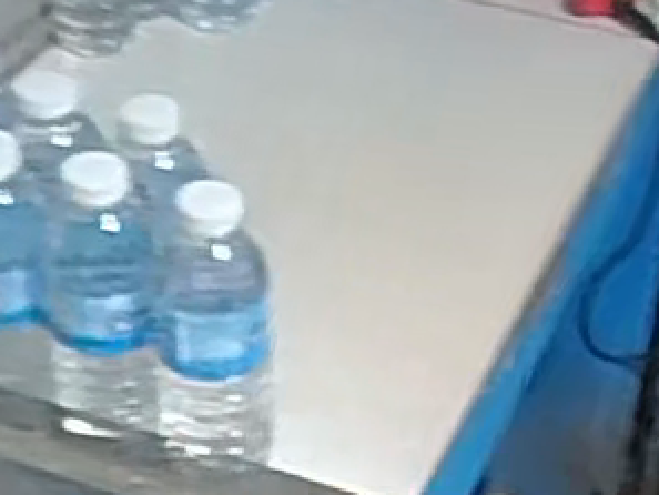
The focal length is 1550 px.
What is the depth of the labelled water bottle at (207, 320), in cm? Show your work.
Endpoints: (214, 178), (214, 456)
True size ≈ 13.3 cm
Size in pixels = 456 − 178 = 278 px
Distance from the camera = focal length × true size ÷ size in pixels = 1550 × 13.3 ÷ 278 = 74.2 cm
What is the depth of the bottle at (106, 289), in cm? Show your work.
Endpoints: (100, 150), (98, 425)
True size ≈ 13.3 cm
Size in pixels = √((100 − 98)² + (425 − 150)²) = 275 px
Distance from the camera = focal length × true size ÷ size in pixels = 1550 × 13.3 ÷ 275 = 75.0 cm
